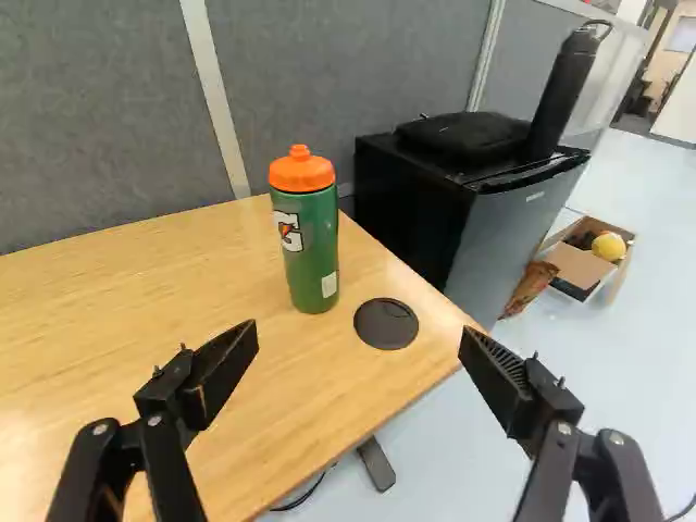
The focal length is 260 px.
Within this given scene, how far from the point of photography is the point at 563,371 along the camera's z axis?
3.608 feet

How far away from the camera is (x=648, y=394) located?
101.9 cm

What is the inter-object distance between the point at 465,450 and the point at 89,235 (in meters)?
1.170

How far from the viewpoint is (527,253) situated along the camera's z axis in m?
0.851

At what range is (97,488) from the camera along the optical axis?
0.263 ft

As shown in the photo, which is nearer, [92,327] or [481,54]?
[92,327]

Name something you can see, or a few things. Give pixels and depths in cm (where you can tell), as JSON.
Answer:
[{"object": "green bottle", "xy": [312, 246], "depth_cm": 29.7}, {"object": "wooden table", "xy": [143, 282], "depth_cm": 41.4}, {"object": "black cable-hole cover", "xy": [385, 323]}]

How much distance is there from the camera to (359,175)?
2.657 feet

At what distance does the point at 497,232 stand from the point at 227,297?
0.595 m

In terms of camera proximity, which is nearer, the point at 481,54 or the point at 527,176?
the point at 527,176

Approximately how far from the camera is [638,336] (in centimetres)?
123.6

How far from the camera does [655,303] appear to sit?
1402mm

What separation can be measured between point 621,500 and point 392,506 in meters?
0.896

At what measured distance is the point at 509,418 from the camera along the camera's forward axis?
0.123 metres

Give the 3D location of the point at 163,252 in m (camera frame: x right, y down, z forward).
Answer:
(-0.355, -0.035, 0.475)

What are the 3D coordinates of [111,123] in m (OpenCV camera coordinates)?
(-0.450, -0.273, 0.464)

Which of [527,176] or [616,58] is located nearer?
[527,176]

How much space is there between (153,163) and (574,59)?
0.883 meters
